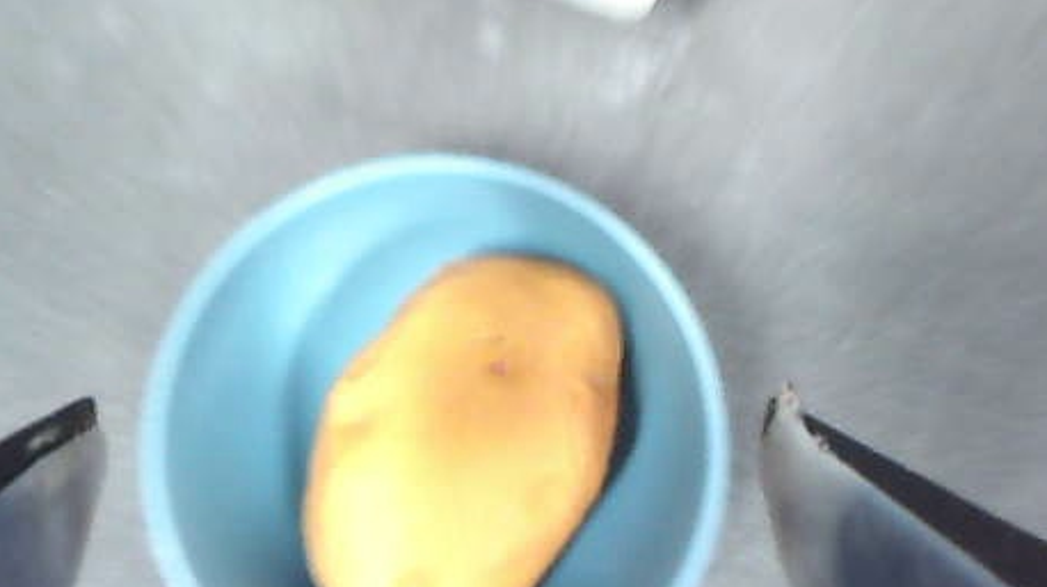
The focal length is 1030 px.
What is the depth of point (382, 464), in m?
0.218
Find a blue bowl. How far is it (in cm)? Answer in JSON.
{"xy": [316, 275], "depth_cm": 25.3}
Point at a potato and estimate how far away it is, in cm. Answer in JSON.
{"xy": [465, 437], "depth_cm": 21.6}
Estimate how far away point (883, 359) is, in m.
0.267
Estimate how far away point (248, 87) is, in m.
0.305
